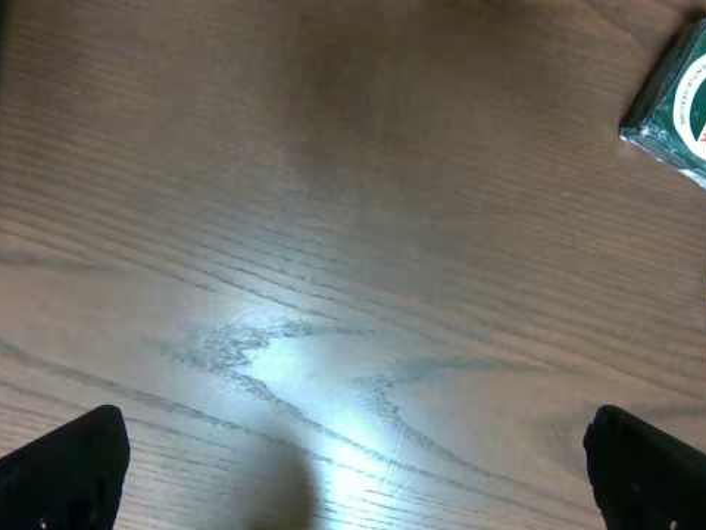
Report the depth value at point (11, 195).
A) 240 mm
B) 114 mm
A
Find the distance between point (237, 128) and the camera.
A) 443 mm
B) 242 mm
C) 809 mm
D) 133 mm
B
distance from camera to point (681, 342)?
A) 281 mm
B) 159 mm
A
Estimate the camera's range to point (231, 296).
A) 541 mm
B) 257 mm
B
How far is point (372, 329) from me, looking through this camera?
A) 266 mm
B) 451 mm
A
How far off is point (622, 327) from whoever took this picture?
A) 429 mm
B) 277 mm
B
